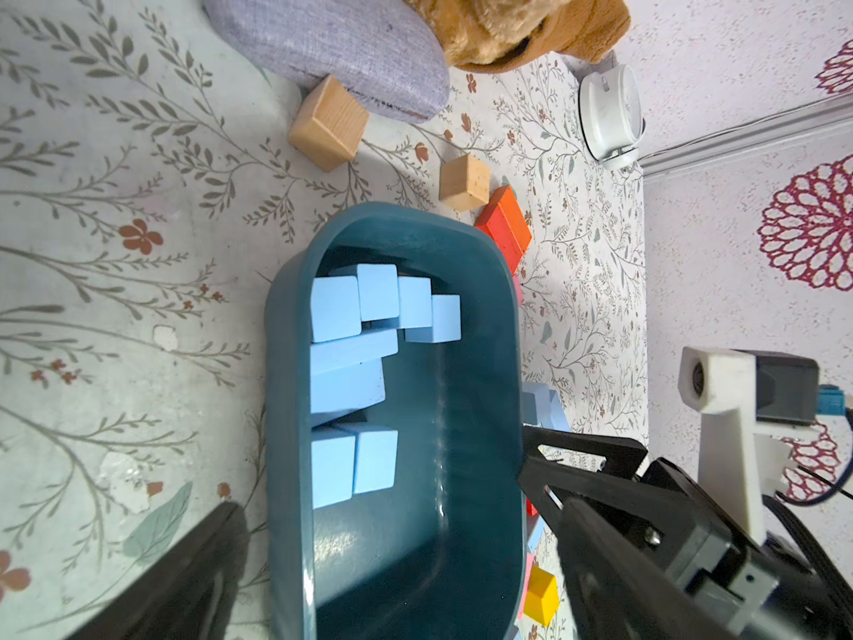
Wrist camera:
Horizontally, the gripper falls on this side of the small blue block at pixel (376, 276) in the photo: right
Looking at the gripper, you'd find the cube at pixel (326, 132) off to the left in this shot.
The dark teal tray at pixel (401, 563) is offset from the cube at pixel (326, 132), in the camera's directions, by 39 mm to the right, 246 mm down and 47 mm forward.
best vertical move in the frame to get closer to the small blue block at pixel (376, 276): up
